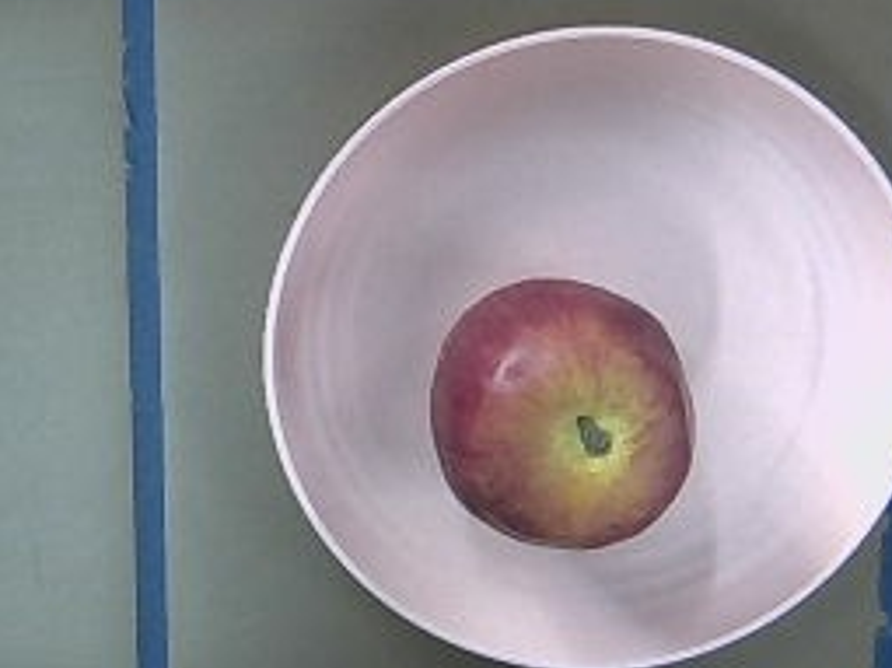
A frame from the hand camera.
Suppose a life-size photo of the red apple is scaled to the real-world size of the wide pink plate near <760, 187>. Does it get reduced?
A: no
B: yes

A: no

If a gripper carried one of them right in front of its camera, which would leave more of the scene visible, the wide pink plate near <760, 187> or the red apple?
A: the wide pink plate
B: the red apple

B: the red apple

